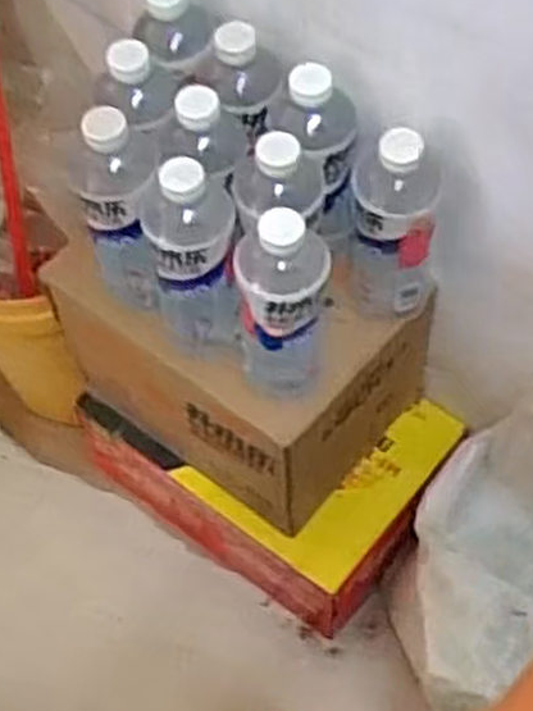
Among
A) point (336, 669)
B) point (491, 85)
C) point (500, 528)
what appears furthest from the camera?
point (336, 669)

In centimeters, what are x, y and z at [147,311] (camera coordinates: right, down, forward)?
(-12.6, -4.3, 111.2)

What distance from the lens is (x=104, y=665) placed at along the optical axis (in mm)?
1368

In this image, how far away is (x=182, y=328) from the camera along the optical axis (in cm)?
106.0

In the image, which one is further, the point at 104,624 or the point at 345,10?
the point at 104,624

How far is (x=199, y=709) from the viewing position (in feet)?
4.400

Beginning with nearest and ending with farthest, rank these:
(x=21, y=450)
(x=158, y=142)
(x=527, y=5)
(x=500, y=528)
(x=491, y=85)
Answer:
1. (x=527, y=5)
2. (x=491, y=85)
3. (x=158, y=142)
4. (x=500, y=528)
5. (x=21, y=450)

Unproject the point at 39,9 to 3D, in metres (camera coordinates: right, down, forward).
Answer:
(-0.274, -0.413, 1.331)

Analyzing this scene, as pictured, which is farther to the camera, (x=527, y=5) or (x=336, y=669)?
(x=336, y=669)

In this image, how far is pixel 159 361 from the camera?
42.75 inches

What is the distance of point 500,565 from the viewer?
1119 millimetres

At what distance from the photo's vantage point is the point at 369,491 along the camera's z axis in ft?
4.258

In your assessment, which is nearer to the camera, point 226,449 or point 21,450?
point 226,449

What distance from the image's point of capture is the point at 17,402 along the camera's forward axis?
5.086 ft

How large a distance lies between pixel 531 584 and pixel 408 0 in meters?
0.631

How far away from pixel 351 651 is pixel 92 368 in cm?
52.2

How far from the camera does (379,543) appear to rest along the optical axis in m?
1.271

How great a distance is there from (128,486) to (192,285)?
1.786 feet

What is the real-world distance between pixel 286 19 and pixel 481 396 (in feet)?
1.578

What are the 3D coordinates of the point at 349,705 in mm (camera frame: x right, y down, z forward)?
(113, 484, 1336)

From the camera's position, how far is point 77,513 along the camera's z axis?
1504mm

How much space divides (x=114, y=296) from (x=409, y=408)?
445 mm

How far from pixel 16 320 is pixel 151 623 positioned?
456 mm
